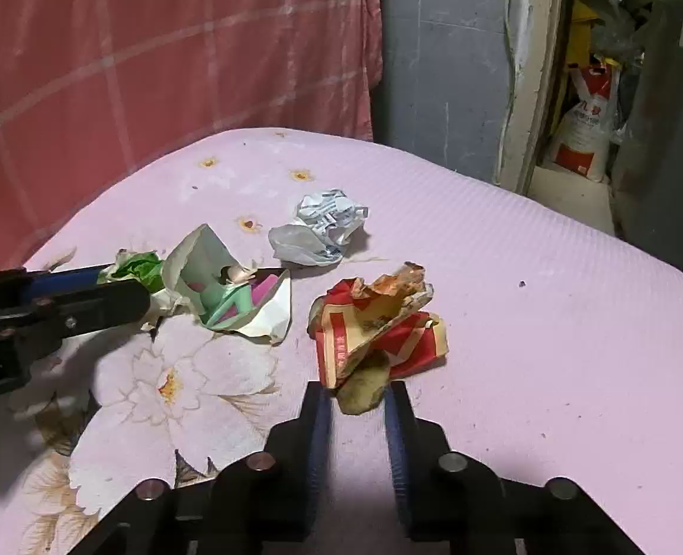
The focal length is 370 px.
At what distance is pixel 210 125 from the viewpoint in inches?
12.58

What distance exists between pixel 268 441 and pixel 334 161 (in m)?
0.179

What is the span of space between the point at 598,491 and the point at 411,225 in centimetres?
14.7

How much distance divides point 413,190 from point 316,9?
0.302 meters

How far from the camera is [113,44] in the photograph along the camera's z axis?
192mm

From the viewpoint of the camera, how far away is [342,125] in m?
0.479

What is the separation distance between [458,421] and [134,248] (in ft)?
0.578

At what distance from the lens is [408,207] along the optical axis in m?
0.192

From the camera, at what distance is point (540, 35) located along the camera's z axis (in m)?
0.380

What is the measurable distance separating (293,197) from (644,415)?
20.0cm

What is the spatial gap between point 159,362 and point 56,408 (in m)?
0.053

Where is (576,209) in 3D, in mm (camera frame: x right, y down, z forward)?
(781, -239, 1021)

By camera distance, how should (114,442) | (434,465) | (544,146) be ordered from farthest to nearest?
(544,146) > (114,442) > (434,465)

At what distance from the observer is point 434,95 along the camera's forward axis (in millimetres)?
536

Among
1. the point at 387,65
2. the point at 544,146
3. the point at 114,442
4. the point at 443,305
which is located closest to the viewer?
the point at 114,442

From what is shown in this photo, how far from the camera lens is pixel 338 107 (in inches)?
17.93

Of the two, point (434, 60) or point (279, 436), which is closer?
point (279, 436)

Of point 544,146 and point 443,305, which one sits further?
point 544,146

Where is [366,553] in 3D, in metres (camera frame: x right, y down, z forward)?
(0.006, 0.075, 0.078)

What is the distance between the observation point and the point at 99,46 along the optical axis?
0.183 metres

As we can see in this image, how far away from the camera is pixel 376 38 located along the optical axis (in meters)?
0.449

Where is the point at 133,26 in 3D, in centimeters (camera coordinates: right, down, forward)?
(-16.1, -19.8, 19.7)

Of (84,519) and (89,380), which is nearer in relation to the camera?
(84,519)
